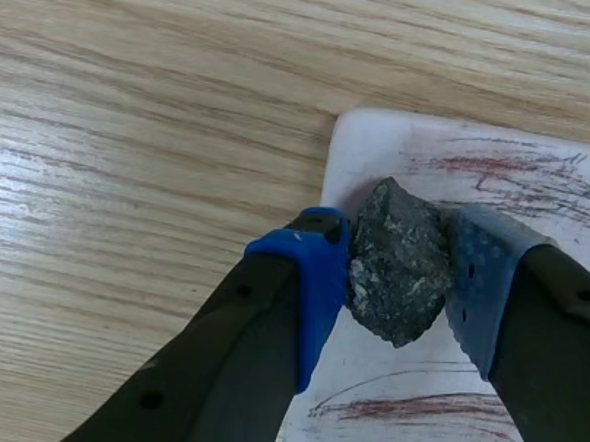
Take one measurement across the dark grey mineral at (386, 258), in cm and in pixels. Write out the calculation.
True size ≈ 2.4 cm
Edge pixels: (353, 237), (444, 295)
Size in pixels = √((444 − 353)² + (295 − 237)²) = 108 px
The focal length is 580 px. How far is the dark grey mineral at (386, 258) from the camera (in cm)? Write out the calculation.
Depth = focal length × true size / size in pixels = 580 × 2.4 / 108 = 12.9 cm
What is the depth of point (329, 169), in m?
0.118
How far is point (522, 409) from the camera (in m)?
0.110
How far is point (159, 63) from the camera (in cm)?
12.4
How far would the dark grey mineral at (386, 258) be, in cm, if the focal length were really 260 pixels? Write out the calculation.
Depth = focal length × true size / size in pixels = 260 × 2.4 / 108 = 5.8 cm
